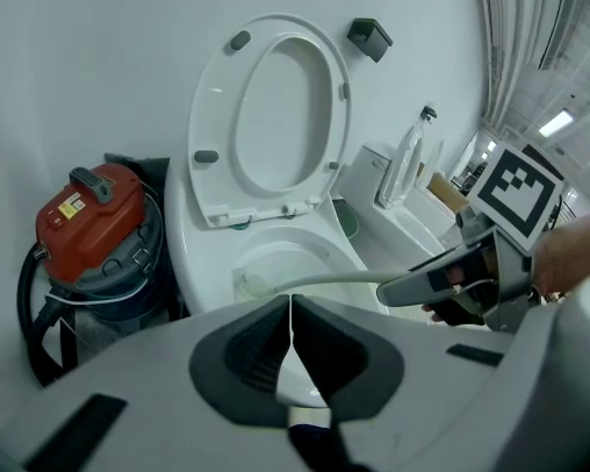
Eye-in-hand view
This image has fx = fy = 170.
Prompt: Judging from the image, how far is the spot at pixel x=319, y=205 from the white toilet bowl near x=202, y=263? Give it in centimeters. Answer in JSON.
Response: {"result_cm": 36}

